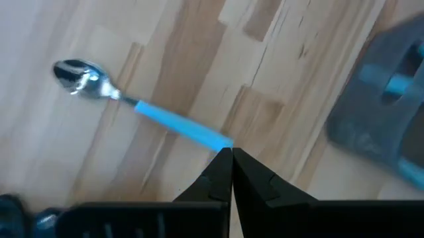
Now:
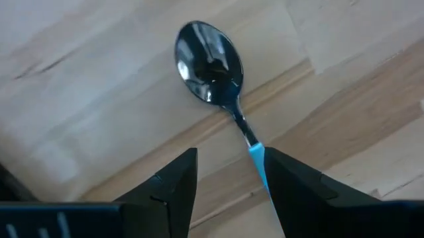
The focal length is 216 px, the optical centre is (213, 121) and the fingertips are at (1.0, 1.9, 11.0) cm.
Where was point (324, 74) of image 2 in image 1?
[150, 41]
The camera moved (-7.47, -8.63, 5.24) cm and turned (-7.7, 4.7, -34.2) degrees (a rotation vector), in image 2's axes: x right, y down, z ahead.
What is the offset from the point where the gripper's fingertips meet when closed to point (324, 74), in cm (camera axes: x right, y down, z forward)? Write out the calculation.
In image 1: (150, 41)
Lens distortion: small
With the camera's turn undone = (150, 41) rotated by (7.7, -4.7, 34.2) degrees = (197, -24)
Disparity in x = 197 - 324 = -127 px
Pixels from centre = 197 - 213 = -16 px
Depth = (focal length × move right - pixels from centre × move ahead) / disparity = (216 × (-7.47) - (-16) × 5.24) / (-127) = (-1613.52 - (-83.84)) / (-127) = -1529.68 / (-127) = 12.0 cm
Right of the camera = (x - centre x) × depth / focal length = (324 - 213) × 12.0 / 216 = 6.2 cm
Down from the camera = (y - centre y) × depth / focal length = (74 - 121) × 12.0 / 216 = -2.6 cm
From the fingertips = (right, down, depth) - fingertips = (6.2, -2.6, 12.0) - (1.0, 1.9, 11.0) = (5.2, -4.5, 1.0) cm
If I closed now, would that point be between the fingertips? no
